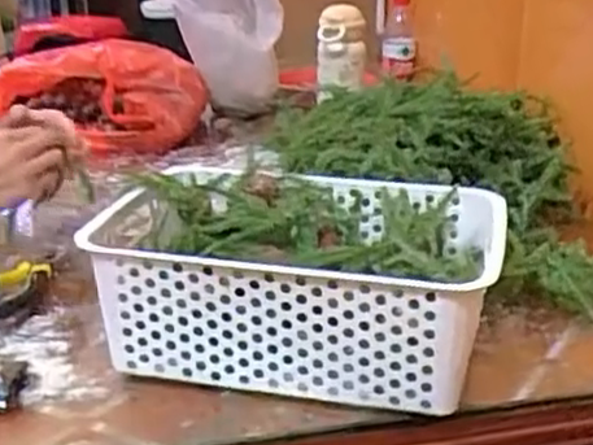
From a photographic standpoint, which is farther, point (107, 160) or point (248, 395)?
point (107, 160)

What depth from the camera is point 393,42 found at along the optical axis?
184.9 cm

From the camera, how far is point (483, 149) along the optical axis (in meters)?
1.06

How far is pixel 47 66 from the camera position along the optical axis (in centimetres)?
142.3

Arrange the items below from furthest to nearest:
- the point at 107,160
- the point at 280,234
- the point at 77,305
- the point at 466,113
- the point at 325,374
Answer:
the point at 107,160 > the point at 466,113 > the point at 77,305 > the point at 280,234 > the point at 325,374

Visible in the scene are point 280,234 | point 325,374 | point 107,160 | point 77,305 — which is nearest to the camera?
point 325,374

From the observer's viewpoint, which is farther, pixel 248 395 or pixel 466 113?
pixel 466 113

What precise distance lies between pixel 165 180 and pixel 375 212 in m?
0.19

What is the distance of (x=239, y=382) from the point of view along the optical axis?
2.182 feet

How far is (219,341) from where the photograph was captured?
65.5cm

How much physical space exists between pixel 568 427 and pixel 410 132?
0.43 m

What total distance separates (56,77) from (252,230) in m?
0.85

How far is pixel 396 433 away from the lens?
647 mm

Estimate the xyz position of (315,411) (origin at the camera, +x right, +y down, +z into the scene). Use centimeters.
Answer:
(1.5, 14.1, 64.9)

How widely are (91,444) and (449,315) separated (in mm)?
267

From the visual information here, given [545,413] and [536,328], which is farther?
[536,328]

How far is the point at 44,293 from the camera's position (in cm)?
84.9

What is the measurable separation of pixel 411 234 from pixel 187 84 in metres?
0.79

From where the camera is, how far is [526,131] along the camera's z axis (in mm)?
1045

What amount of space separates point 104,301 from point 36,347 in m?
0.11

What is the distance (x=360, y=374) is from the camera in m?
0.63

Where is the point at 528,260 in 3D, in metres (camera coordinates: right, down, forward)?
(0.228, 0.037, 0.849)

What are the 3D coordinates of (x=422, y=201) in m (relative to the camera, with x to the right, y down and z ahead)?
(0.113, -0.019, 0.780)
